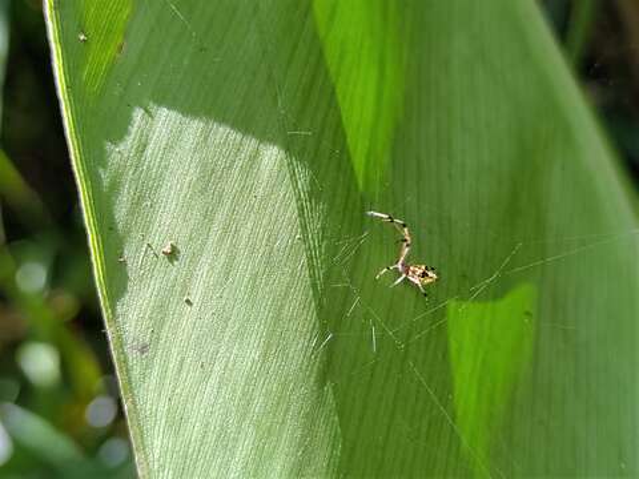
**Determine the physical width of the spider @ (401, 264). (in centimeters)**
0.5 cm

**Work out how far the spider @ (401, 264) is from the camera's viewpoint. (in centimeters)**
14.0 cm

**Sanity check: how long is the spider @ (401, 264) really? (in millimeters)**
11 mm

